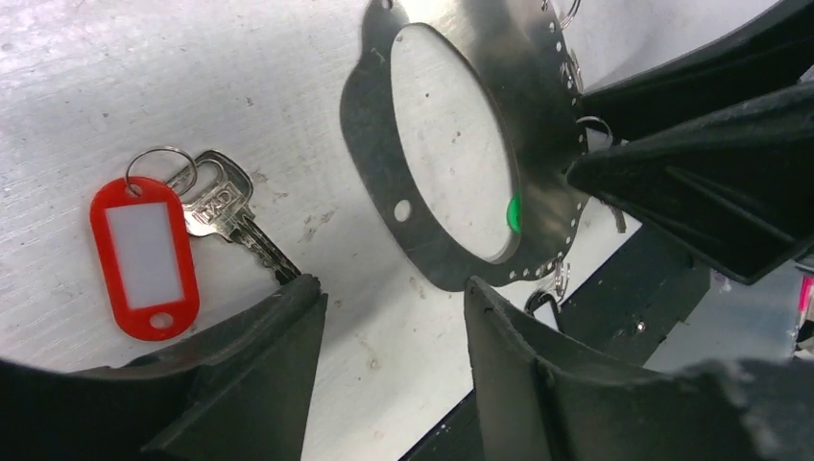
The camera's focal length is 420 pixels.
Q: How far am I from the red-tagged key at [136, 221], measured at the fingertips?
A: Around 80 millimeters to the red-tagged key at [136, 221].
Q: In the left-right direction, how far is the untagged silver key at [219, 215] from the fingers?
A: Should be 52 millimeters to the left.
Q: How far back from the lens is the untagged silver key at [219, 215]?
A: It's roughly 127 millimeters from the lens.
